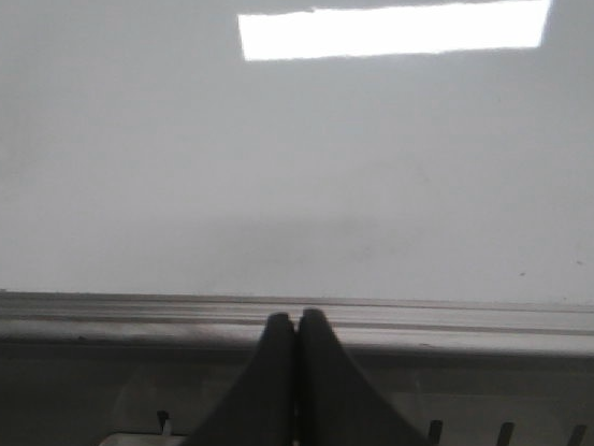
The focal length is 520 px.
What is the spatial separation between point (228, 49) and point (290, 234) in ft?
0.280

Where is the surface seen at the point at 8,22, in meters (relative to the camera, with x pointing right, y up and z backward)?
(-0.131, 0.091, -0.239)

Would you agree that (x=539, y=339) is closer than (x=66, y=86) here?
Yes

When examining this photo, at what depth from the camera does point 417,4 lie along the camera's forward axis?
0.728 ft

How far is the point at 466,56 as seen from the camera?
0.218 m

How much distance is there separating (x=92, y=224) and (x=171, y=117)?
0.184 ft

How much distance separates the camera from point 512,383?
218mm

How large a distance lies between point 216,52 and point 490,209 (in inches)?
5.23

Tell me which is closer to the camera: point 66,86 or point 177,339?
point 177,339

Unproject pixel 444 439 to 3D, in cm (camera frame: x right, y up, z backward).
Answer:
(8.6, -12.6, -31.3)

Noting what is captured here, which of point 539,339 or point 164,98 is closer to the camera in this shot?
point 539,339

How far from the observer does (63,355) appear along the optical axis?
22.0cm

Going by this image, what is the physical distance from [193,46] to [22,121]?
0.270 ft

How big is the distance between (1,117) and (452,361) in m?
0.217

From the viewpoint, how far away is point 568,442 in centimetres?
30.6

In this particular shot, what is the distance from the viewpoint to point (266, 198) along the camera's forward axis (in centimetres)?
21.9

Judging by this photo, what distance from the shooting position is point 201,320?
0.211 meters

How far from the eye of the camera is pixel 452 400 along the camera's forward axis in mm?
291

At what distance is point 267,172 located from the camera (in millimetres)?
220

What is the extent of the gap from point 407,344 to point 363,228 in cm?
4.8

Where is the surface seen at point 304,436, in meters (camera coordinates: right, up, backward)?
(0.001, -0.037, -0.094)
